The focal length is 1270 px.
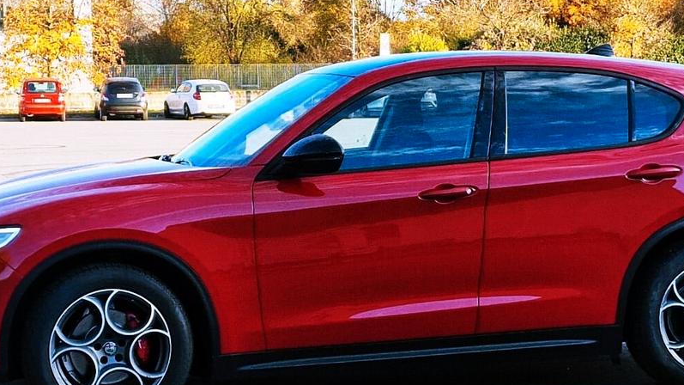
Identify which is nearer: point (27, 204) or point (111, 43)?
point (27, 204)

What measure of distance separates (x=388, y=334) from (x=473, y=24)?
171ft

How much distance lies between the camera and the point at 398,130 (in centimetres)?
557

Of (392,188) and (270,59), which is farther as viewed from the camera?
(270,59)

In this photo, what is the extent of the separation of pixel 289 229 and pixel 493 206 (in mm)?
899

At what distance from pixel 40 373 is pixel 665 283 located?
275 centimetres

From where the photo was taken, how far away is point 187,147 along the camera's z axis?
21.5 feet

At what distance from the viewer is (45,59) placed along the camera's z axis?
180 feet

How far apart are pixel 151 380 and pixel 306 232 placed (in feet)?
2.91

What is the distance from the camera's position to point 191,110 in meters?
45.4

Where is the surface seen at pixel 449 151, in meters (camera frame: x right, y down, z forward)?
(0.47, -0.18, 5.55)

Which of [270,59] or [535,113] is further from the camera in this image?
[270,59]

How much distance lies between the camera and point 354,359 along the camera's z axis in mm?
5388

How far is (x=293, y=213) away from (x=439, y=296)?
0.73m

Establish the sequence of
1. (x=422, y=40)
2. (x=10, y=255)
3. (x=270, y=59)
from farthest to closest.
(x=270, y=59) > (x=422, y=40) > (x=10, y=255)

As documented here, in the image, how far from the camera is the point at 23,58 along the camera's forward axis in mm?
55054

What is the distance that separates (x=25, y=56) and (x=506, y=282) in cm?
5202

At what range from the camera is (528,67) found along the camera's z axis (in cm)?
582

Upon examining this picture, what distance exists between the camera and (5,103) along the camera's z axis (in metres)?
53.2

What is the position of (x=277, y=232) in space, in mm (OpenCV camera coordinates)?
(-267, 166, 5276)

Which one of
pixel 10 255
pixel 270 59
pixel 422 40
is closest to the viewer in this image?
pixel 10 255

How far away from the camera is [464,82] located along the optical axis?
225 inches

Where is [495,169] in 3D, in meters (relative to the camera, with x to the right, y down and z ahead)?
(0.67, -0.10, 5.54)
